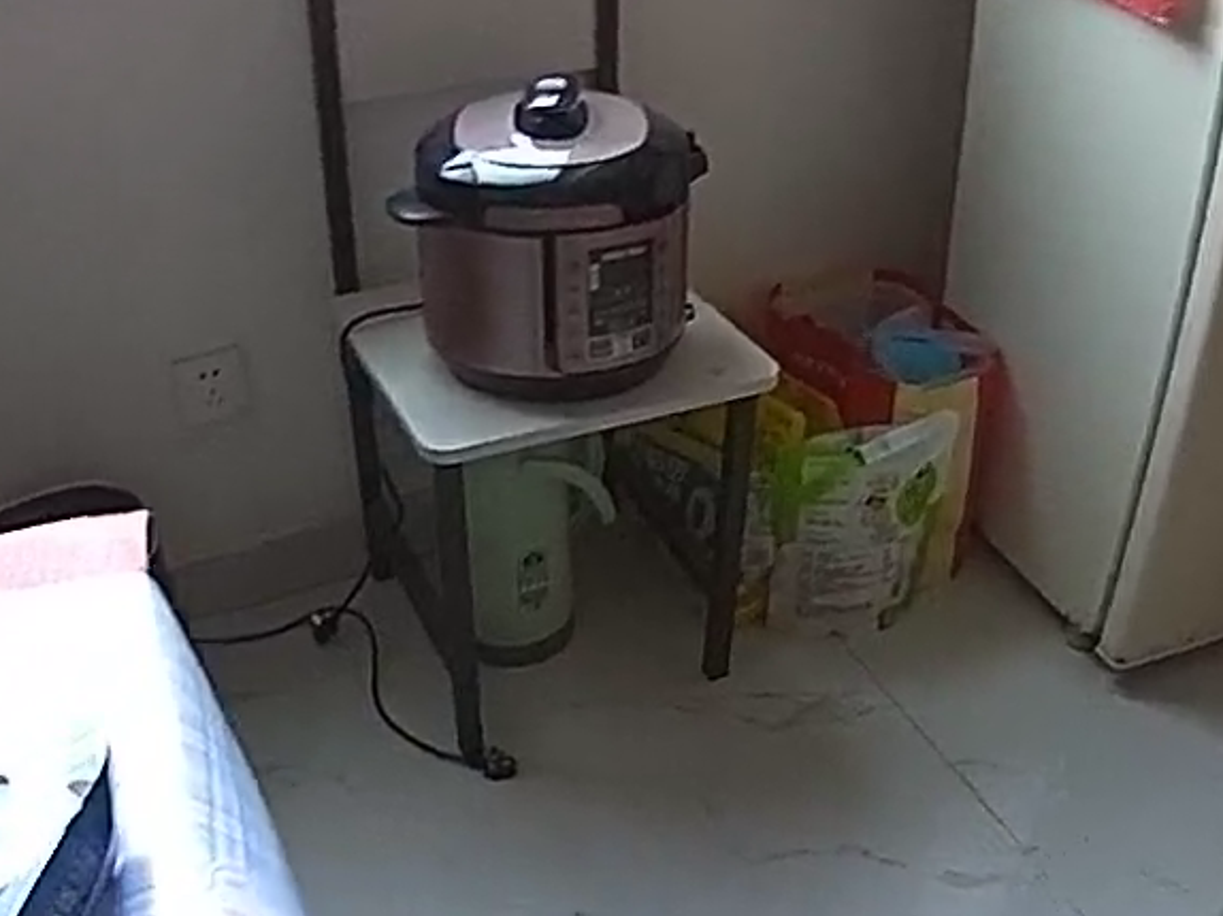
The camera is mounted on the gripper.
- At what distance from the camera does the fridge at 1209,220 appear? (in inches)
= 47.9
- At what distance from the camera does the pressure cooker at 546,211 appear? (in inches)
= 45.2
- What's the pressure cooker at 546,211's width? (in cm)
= 28.4
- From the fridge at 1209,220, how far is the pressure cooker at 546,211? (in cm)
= 68.6
